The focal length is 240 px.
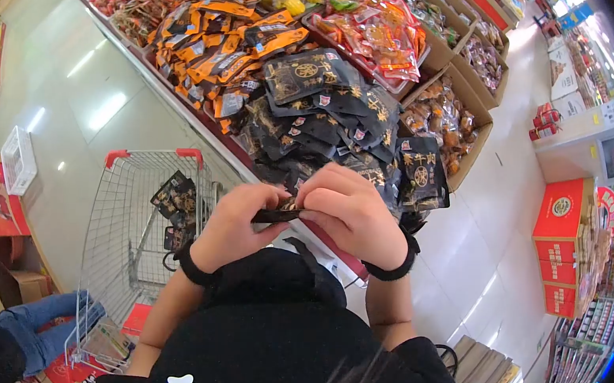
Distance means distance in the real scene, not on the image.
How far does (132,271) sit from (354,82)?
104.7cm

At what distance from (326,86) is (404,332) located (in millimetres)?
469

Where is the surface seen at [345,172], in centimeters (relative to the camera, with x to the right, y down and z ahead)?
(3.5, -1.7, 21.9)

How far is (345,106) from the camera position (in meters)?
0.476

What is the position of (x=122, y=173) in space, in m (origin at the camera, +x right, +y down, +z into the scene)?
(-0.656, -0.066, 0.691)

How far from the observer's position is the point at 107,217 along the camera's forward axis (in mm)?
615

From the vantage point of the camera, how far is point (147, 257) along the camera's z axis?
31.40 inches

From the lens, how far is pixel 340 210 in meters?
0.196

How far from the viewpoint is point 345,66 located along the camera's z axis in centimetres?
48.7

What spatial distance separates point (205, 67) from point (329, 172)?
415 mm

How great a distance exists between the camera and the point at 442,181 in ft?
1.767

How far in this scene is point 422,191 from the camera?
53.2 centimetres

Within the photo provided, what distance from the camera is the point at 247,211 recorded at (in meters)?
0.248

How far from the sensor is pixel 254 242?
0.264 m

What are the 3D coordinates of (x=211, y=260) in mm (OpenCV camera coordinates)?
(-105, 78, 247)
